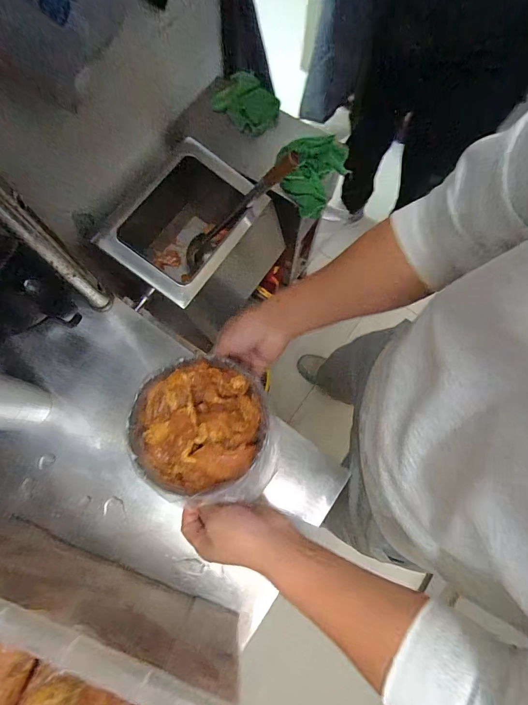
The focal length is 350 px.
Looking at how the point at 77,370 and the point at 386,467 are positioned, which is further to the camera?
the point at 77,370

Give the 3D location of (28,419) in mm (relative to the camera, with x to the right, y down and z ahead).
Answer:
(-376, 106, 562)

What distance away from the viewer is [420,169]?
1310mm

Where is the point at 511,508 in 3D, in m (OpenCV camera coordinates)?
(0.147, 0.092, 0.208)

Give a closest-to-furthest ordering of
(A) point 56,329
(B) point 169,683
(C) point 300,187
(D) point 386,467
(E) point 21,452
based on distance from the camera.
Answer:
(B) point 169,683 → (D) point 386,467 → (E) point 21,452 → (A) point 56,329 → (C) point 300,187

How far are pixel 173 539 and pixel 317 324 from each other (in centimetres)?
38.3

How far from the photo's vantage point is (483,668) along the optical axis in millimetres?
249

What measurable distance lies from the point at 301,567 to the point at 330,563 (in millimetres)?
31

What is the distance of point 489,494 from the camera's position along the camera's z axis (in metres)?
0.226

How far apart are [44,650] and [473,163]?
0.510 metres

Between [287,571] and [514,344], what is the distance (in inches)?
10.89

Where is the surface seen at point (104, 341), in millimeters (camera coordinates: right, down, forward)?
(-278, -19, 610)

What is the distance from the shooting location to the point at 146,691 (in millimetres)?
275

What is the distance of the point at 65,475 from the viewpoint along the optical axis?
0.546 meters

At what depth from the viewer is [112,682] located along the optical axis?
0.276 m

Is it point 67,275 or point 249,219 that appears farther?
point 249,219

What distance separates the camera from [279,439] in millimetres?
421

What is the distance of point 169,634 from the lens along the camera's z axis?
382 mm

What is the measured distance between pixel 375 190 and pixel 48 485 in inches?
56.95

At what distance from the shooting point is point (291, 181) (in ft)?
2.662

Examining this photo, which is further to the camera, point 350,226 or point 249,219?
point 350,226

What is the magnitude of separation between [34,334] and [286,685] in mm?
1602

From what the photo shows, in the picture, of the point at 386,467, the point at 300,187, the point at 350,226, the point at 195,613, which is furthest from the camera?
the point at 350,226
